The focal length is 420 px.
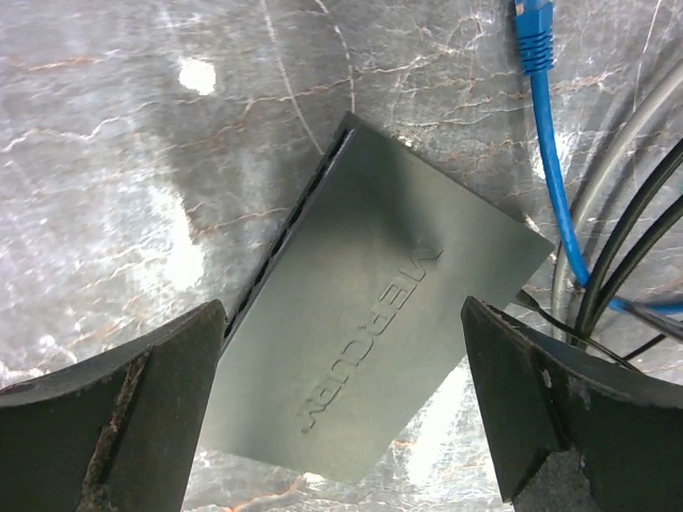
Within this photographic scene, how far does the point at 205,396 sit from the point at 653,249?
22.6 cm

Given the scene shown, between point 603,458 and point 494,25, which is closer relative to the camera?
point 603,458

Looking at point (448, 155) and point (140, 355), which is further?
point (448, 155)

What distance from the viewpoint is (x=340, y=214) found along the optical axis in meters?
0.150

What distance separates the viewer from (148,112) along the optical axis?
0.146m

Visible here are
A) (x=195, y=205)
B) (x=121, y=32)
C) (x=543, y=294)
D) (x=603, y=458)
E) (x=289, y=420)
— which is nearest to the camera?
(x=603, y=458)

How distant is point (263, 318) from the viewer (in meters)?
0.164

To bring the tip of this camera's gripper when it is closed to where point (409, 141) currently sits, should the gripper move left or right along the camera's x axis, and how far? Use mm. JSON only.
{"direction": "right", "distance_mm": 26}

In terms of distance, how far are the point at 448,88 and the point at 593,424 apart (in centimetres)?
13.0

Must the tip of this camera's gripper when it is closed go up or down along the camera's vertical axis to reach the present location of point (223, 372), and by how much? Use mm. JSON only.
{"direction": "down", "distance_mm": 29}

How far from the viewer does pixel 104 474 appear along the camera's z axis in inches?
3.05

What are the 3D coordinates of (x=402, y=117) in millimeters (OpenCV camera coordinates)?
(21, -54, 162)

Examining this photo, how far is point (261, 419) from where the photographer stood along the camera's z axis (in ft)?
0.617

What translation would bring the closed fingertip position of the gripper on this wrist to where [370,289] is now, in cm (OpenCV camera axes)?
(1.1, -0.6, 1.7)

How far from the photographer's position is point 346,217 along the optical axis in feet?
0.494

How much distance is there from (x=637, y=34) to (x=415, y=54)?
91 millimetres

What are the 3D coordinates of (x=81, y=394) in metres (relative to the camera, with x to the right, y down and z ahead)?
(-0.046, 0.024, 0.072)

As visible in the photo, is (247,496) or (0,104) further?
(247,496)

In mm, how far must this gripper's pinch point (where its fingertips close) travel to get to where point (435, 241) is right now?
45

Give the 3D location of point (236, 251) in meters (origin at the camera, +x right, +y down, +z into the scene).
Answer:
(-0.047, -0.003, 0.176)

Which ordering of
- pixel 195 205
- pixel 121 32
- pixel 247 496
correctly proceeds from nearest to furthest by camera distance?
pixel 121 32
pixel 195 205
pixel 247 496

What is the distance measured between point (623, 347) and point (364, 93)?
0.706 feet

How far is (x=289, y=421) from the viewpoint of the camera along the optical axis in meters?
0.192

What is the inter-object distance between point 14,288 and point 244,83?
124 millimetres

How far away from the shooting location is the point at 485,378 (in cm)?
12.7

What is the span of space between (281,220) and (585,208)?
0.455ft

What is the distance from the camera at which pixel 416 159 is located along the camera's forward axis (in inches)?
5.76
